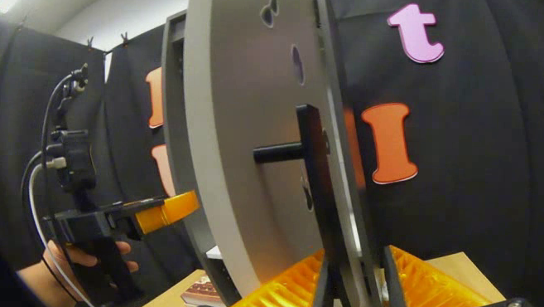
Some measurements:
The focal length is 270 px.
- Where along the depth axis is the spot at pixel [393, 41], counting from the camera? Answer in meters.
- Around 0.67 metres.
- Please report the distance between the lens and the spot at pixel [514, 236]. Answer in meters.
- Around 0.57 metres.
- Looking at this photo, is the spot at pixel [278, 42] farther from the camera than the black bar handle at pixel [317, 197]?
- Yes.
